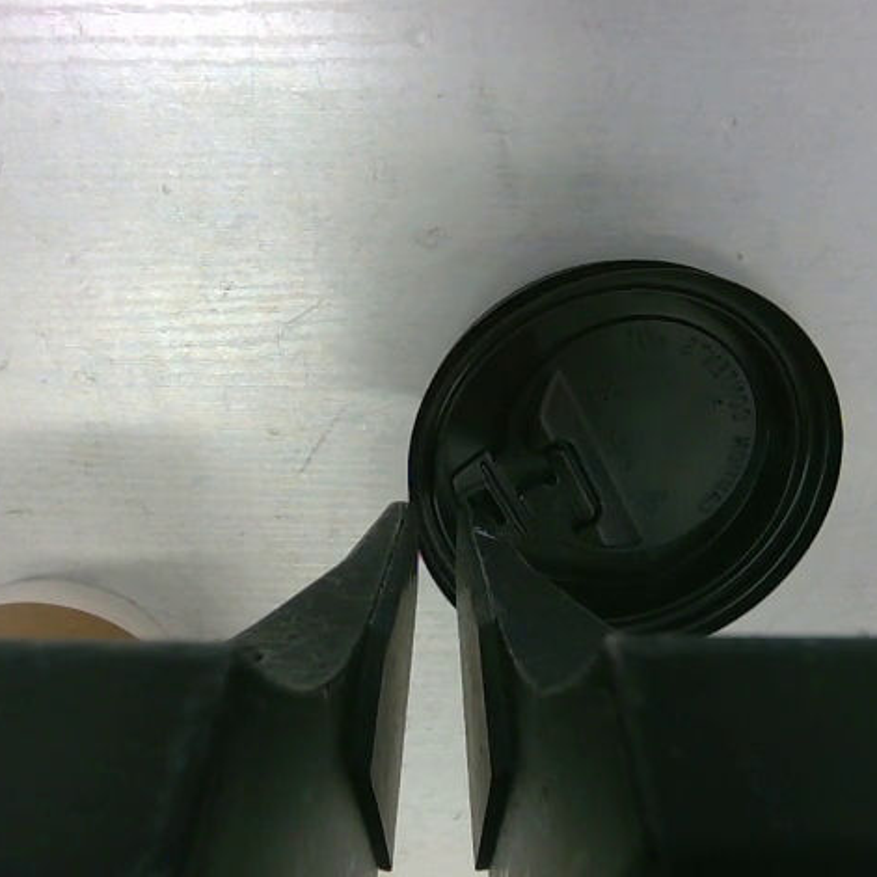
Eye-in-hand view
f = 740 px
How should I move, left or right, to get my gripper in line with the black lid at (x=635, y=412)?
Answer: right
